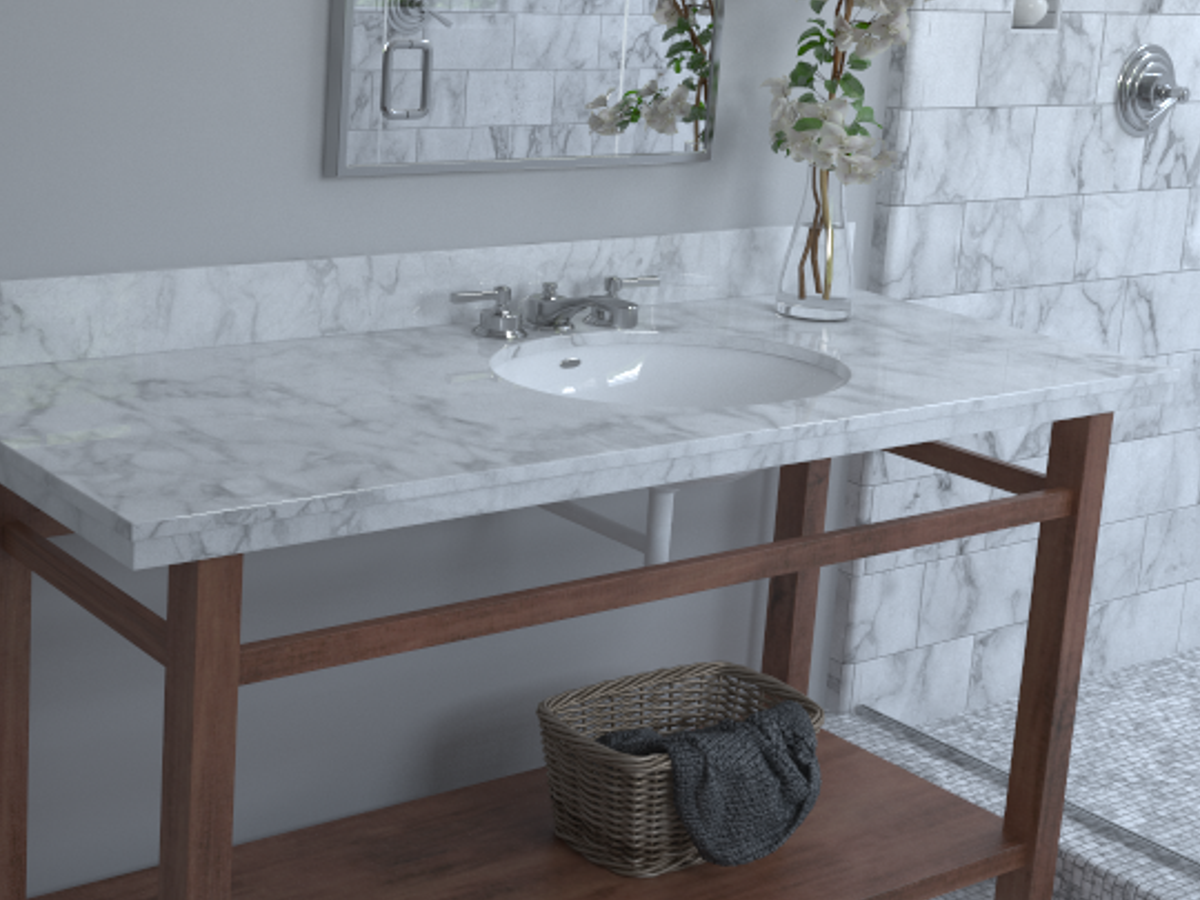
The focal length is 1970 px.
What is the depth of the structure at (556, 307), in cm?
283.9
